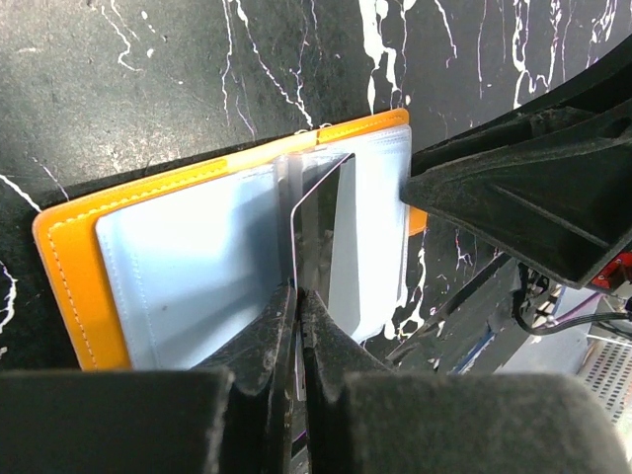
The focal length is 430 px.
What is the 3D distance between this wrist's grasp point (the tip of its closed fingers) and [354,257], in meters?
0.04

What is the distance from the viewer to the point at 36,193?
4.15 inches

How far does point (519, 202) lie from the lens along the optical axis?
0.563ft

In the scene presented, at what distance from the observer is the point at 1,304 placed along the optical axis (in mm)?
107

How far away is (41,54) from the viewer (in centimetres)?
9.9

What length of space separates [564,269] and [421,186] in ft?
0.22

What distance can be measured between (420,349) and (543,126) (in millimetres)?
169

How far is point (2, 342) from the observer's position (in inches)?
4.30

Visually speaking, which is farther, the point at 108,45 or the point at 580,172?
the point at 580,172

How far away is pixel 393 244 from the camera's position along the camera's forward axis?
20.6cm

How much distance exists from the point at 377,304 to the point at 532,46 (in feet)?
0.65

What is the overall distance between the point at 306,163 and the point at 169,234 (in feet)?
0.18

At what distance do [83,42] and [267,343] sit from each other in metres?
0.09

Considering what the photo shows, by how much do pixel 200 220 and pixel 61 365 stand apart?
5.9 cm

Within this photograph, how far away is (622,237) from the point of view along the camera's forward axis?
0.15 meters

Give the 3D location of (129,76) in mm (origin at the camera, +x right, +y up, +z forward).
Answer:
(-50, 43, 114)

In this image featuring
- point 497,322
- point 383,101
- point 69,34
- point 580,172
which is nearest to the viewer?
point 69,34

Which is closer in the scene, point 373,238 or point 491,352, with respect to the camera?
point 373,238

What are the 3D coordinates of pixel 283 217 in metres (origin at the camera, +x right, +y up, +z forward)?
(-0.012, 0.007, 0.161)

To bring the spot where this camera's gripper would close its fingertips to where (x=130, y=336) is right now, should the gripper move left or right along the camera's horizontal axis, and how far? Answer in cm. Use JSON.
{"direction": "left", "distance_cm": 5.0}

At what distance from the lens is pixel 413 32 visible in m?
0.19

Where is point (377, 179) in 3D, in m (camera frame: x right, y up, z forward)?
(0.026, 0.024, 0.183)

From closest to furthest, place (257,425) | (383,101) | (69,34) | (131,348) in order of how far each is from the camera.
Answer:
(257,425) < (69,34) < (131,348) < (383,101)

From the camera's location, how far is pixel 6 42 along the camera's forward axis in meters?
0.09

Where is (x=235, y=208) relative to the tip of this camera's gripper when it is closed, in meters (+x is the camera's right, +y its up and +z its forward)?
(-0.021, 0.029, -0.005)

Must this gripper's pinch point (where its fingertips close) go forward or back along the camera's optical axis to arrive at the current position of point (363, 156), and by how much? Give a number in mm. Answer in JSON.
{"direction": "forward", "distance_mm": 24}
